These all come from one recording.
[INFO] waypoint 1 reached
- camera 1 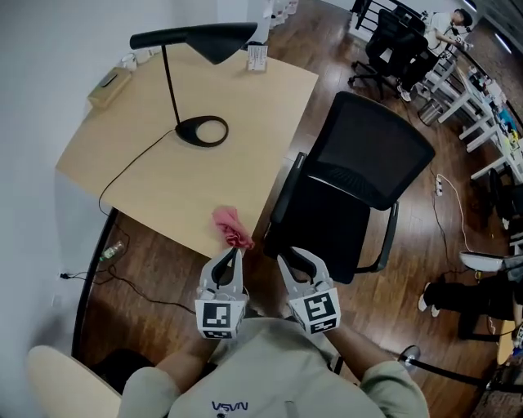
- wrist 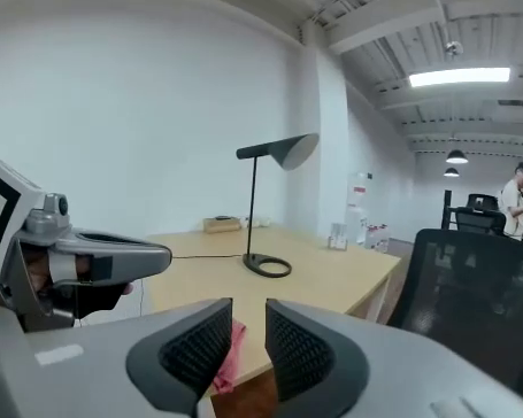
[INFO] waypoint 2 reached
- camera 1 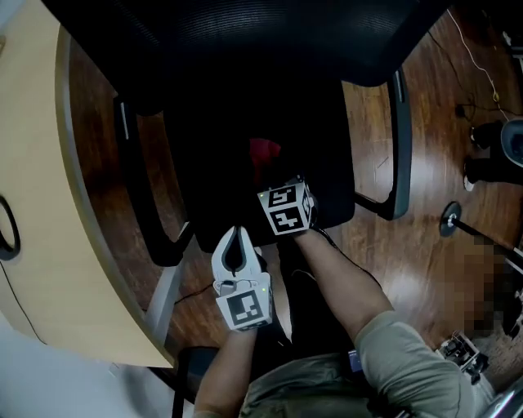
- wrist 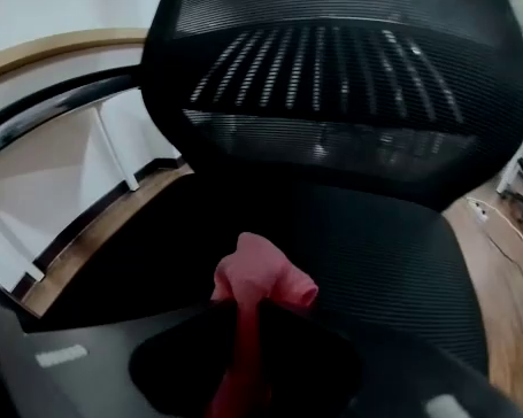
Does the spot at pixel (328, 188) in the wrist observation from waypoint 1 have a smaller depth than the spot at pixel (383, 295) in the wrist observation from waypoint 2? No
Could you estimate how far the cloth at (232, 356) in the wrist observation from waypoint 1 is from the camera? About 0.25 m
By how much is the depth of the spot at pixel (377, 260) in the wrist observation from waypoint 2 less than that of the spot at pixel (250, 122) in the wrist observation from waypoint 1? 1.16 m
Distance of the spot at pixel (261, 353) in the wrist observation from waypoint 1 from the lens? About 0.27 m
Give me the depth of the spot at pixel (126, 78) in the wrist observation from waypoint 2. About 0.17 m
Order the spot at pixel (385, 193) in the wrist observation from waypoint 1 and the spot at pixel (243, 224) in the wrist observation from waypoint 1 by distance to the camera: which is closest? The spot at pixel (243, 224) in the wrist observation from waypoint 1
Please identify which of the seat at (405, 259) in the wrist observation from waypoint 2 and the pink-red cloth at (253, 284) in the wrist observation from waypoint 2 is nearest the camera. The pink-red cloth
